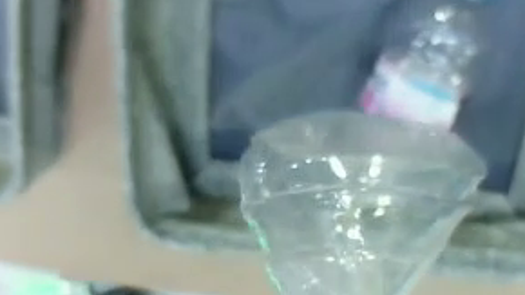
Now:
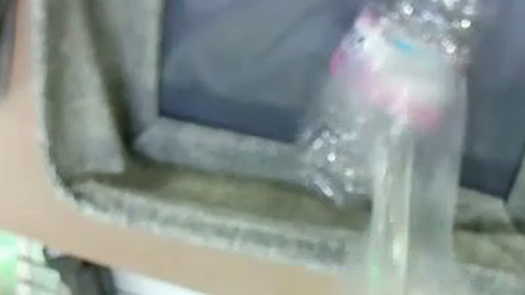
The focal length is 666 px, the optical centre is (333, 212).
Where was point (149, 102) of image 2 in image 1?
[202, 147]
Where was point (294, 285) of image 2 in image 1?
hidden
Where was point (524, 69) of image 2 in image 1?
[510, 88]
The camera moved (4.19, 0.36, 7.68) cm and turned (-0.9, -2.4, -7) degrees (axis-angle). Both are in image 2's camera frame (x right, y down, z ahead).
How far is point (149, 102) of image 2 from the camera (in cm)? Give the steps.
In image 1: (202, 147)
Lens distortion: too large to triangulate
Depth by eye ≈ 36.7 cm
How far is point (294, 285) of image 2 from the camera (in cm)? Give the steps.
In image 1: hidden, so can't triangulate
Depth by eye ≈ 42.7 cm
